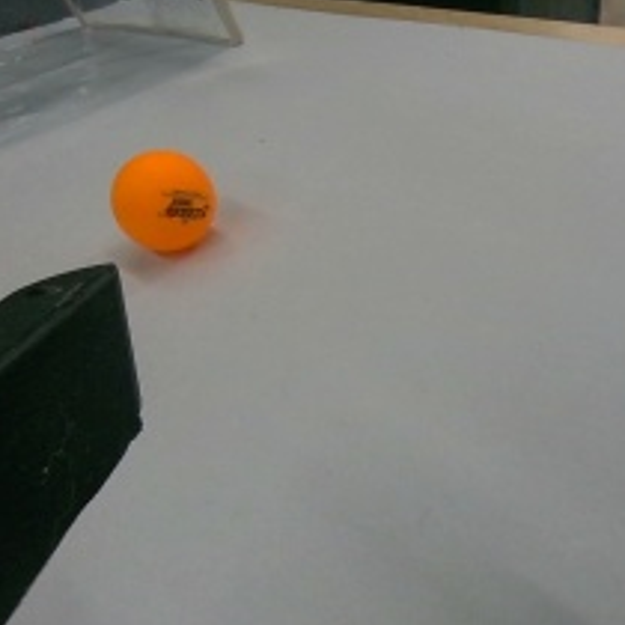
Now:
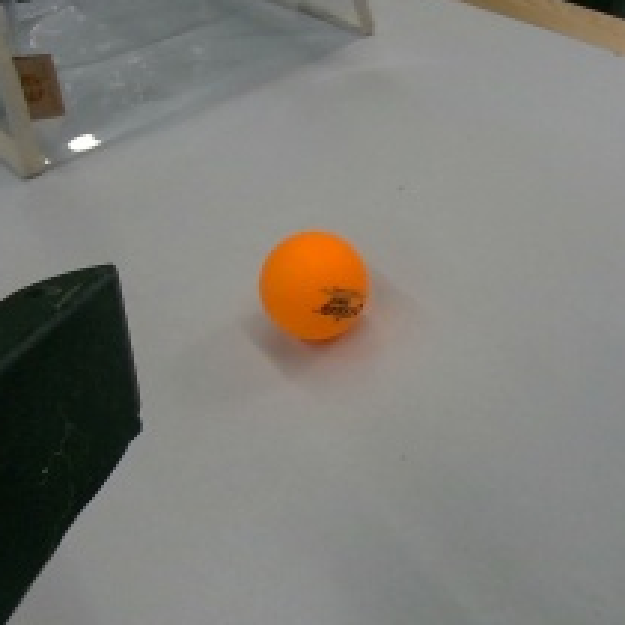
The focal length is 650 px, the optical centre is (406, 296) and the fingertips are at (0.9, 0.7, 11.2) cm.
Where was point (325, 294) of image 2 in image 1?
[166, 197]
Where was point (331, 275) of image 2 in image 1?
[172, 180]
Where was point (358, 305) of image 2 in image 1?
[203, 206]
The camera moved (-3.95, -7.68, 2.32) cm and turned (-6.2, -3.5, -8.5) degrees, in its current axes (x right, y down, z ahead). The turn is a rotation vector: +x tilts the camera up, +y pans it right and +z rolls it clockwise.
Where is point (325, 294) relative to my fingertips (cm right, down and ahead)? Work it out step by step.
Same point in image 1: (166, 197)
Lens distortion: small
Without the rotation = (166, 197) rotated by (6.2, 3.5, 8.5) degrees = (227, 94)
Shift in y = 94 - 294 = -200 px
Pixels from centre = 94 - 296 = -202 px
Depth = (focal length × move down - pixels from centre × move ahead) / shift = (650 × (-7.68) - (-202) × 2.32) / (-200) = (-4992 - (-468.64)) / (-200) = -4523.36 / (-200) = 22.6 cm
Right of the camera = (x - centre x) × depth / focal length = (325 - 406) × 22.6 / 650 = -2.8 cm
Down from the camera = (y - centre y) × depth / focal length = (294 - 296) × 22.6 / 650 = -0.1 cm
From the fingertips = (right, down, depth) - fingertips = (-2.8, -0.1, 22.6) - (0.9, 0.7, 11.2) = (-3.7, -0.8, 11.4) cm
Between the fingers? no
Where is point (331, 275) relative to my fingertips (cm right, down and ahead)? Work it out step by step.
Same point in image 1: (172, 180)
Lens distortion: small
Without the rotation = (172, 180) rotated by (6.2, 3.5, 8.5) degrees = (235, 78)
Shift in y = 78 - 275 = -197 px
Pixels from centre = 78 - 296 = -218 px
Depth = (focal length × move down - pixels from centre × move ahead) / shift = (650 × (-7.68) - (-218) × 2.32) / (-197) = (-4992 - (-505.76)) / (-197) = -4486.24 / (-197) = 22.8 cm
Right of the camera = (x - centre x) × depth / focal length = (331 - 406) × 22.8 / 650 = -2.6 cm
Down from the camera = (y - centre y) × depth / focal length = (275 - 296) × 22.8 / 650 = -0.7 cm
From the fingertips = (right, down, depth) - fingertips = (-2.6, -0.7, 22.8) - (0.9, 0.7, 11.2) = (-3.5, -1.4, 11.6) cm
Between the fingers? no
